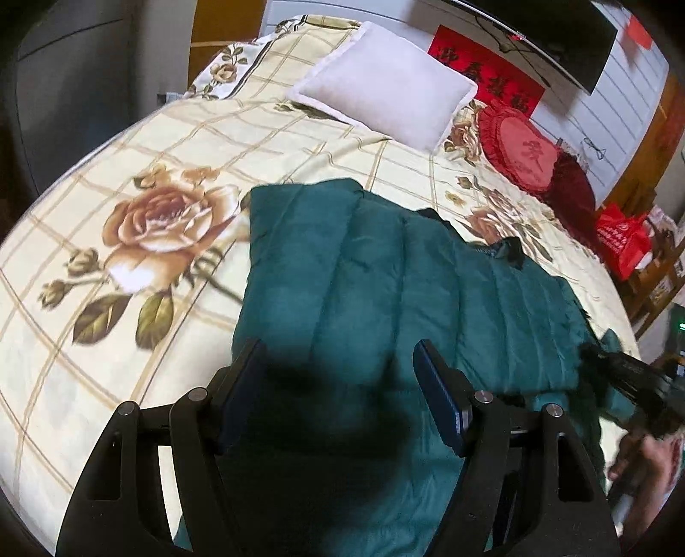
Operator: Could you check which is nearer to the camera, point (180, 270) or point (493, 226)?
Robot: Going with point (180, 270).
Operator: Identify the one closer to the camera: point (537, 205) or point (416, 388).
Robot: Point (416, 388), by the look of it.
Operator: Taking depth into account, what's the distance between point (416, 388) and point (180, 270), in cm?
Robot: Somewhere around 21.7 cm.
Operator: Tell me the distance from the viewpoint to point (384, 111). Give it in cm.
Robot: Close to 52.1 cm.
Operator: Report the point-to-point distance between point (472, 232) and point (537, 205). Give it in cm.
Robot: 65.0 cm
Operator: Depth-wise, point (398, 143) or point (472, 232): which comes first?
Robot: Point (472, 232) is nearer the lens.
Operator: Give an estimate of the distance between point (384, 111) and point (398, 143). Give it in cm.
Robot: My estimate is 9.2 cm.
